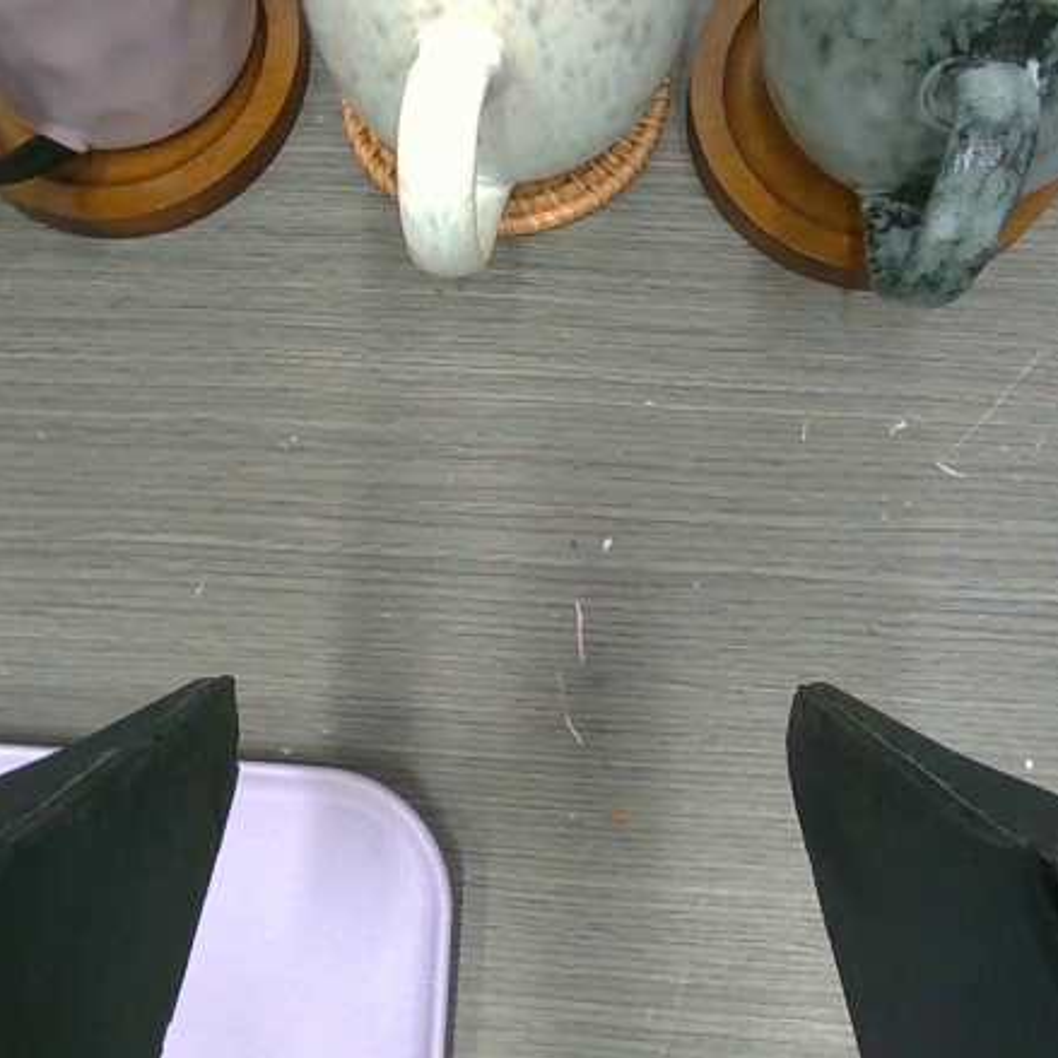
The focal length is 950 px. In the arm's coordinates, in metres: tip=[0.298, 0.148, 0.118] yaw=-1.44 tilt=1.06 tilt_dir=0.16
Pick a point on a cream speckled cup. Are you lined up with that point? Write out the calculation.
Cream speckled cup: pixel (490, 95)
Where the gripper would land if lowered vertically: (536, 727)
Gap right in the picture: about -0.006 m
Gap up in the picture: about 0.130 m
Picture right, in the arm's axes = (cos(yaw), sin(yaw)) = (cos(-1.44), sin(-1.44)) = (0.130, -0.991)
Picture up, in the arm's axes = (-sin(yaw), cos(yaw)) = (0.991, 0.130)
Move = gap right * picture right + gap up * picture up = -0.006 * (0.130, -0.991) + 0.130 * (0.991, 0.130) = (0.128, 0.023) m
New position = tip + move = (0.298, 0.148) + (0.128, 0.023) = (0.426, 0.171) m
Length of the move = sqrt(0.128^2 + 0.023^2) = 0.130 m
Lined up (within 0.02 m)? 0.130 >= 0.02, so no
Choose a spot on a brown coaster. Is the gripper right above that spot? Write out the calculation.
Brown coaster: pixel (772, 194)
Where the gripper would land if lowered vertically: (536, 727)
Gap right in the picture: about 0.066 m
Gap up in the picture: about 0.145 m
Picture right, in the arm's axes = (cos(yaw), sin(yaw)) = (cos(-1.44), sin(-1.44)) = (0.130, -0.991)
Picture up, in the arm's axes = (-sin(yaw), cos(yaw)) = (0.991, 0.130)
Move = gap right * picture right + gap up * picture up = 0.066 * (0.130, -0.991) + 0.145 * (0.991, 0.130) = (0.152, -0.047) m
New position = tip + move = (0.298, 0.148) + (0.152, -0.047) = (0.450, 0.101) m
Length of the move = sqrt(0.152^2 + (-0.047)^2) = 0.159 m
Lined up (within 0.02 m)? 0.159 >= 0.02, so no
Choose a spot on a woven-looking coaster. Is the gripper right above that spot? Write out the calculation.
Woven-looking coaster: pixel (548, 203)
Where the gripper would land if lowered vertically: (536, 727)
Gap right in the picture: about 0.004 m
Gap up in the picture: about 0.146 m
Picture right, in the arm's axes = (cos(yaw), sin(yaw)) = (cos(-1.44), sin(-1.44)) = (0.130, -0.991)
Picture up, in the arm's axes = (-sin(yaw), cos(yaw)) = (0.991, 0.130)
Move = gap right * picture right + gap up * picture up = 0.004 * (0.130, -0.991) + 0.146 * (0.991, 0.130) = (0.145, 0.015) m
New position = tip + move = (0.298, 0.148) + (0.145, 0.015) = (0.443, 0.163) m
Length of the move = sqrt(0.145^2 + 0.015^2) = 0.146 m
Lined up (within 0.02 m)? 0.146 >= 0.02, so no
